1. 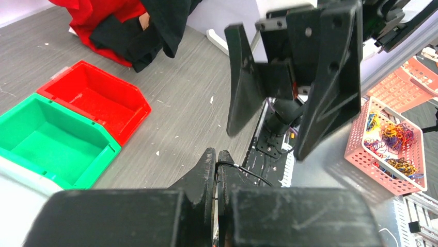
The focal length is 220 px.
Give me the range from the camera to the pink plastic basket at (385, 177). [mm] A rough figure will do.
655 millimetres
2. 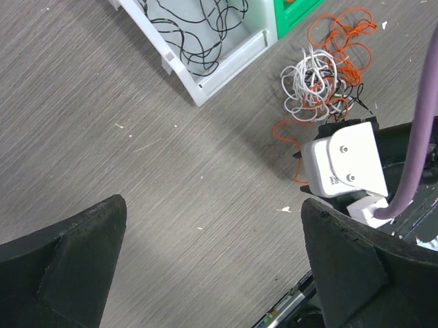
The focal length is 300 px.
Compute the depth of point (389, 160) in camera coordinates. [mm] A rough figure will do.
249 millimetres
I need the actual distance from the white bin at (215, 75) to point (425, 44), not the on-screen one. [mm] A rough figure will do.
312 millimetres
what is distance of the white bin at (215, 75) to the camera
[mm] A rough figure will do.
322 millimetres
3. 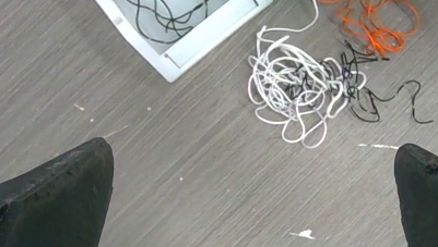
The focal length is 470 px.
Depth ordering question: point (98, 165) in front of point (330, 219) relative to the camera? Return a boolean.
true
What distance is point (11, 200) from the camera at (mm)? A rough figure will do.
97 millimetres
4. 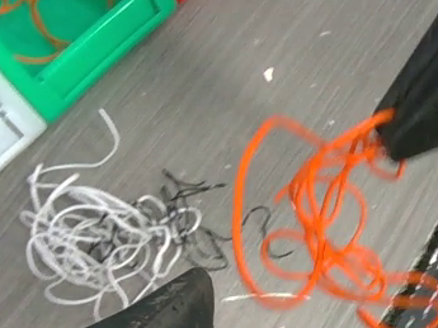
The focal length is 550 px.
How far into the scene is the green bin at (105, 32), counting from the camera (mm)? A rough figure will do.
379 millimetres
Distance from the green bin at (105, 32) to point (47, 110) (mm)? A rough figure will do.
61 millimetres
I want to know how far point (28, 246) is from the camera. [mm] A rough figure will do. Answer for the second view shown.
82 millimetres
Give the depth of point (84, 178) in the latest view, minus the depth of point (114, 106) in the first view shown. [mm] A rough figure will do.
-137 millimetres
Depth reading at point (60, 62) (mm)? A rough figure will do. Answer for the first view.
560 millimetres
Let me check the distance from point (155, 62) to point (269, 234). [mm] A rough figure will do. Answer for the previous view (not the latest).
190 millimetres
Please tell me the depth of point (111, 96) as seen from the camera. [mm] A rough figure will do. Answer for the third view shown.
462 millimetres
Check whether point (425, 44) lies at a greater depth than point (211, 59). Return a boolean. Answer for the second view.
true
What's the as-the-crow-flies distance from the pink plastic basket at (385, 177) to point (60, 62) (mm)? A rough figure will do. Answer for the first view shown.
955 millimetres
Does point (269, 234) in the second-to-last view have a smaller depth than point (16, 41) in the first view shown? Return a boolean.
true
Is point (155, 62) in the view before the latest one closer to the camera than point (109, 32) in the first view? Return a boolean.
true
